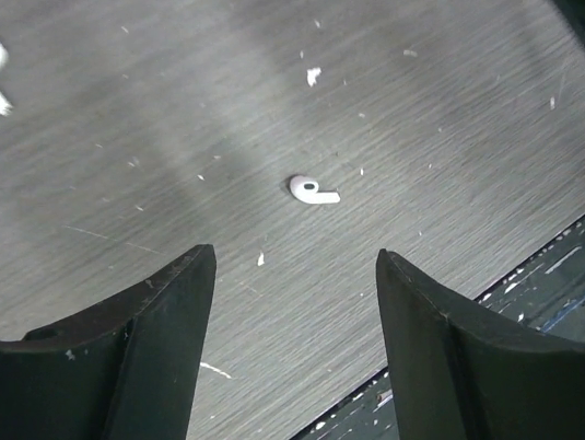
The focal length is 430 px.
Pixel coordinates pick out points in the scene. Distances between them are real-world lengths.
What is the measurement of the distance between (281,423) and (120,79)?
21.9cm

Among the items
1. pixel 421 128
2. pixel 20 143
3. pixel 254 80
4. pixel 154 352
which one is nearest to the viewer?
pixel 154 352

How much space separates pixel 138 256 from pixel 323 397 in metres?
0.148

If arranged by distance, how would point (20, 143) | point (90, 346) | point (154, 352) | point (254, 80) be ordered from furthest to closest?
point (254, 80), point (20, 143), point (154, 352), point (90, 346)

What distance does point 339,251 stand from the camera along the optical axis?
26.1 cm

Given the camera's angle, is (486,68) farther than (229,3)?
Yes

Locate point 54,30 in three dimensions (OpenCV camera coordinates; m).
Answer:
(-0.107, -0.085, 0.190)

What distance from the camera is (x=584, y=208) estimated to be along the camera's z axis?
1.076 feet

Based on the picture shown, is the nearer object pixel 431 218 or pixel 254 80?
pixel 254 80

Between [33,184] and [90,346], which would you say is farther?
[33,184]

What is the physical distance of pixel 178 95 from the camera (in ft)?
0.699

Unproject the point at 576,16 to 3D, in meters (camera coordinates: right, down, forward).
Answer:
(0.094, -0.067, 0.137)

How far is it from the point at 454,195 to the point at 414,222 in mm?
34

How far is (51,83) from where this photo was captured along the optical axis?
0.635 feet

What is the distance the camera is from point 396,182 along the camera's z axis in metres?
0.265

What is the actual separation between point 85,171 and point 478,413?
0.643 ft

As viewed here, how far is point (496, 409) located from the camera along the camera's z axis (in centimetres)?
6.2

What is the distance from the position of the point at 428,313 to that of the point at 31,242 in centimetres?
18.9

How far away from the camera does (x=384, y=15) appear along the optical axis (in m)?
0.241

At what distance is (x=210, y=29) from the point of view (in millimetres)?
211

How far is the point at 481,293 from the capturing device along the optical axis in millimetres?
309

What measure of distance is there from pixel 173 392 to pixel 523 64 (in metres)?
0.294

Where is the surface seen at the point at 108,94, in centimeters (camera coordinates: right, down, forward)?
(-8.7, -5.9, 20.2)
